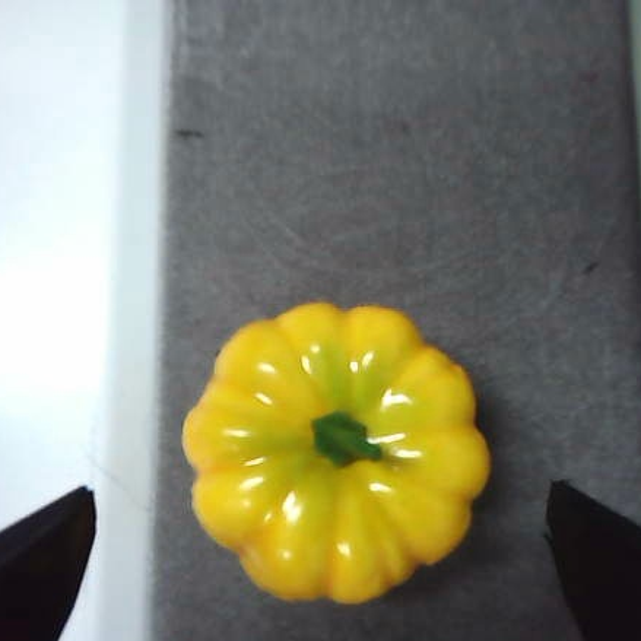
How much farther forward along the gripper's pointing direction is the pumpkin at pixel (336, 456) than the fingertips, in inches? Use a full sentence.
The fingertips would come level with the pumpkin at pixel (336, 456) after a forward move of 1.4 inches.
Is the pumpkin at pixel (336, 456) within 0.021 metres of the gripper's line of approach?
Yes.
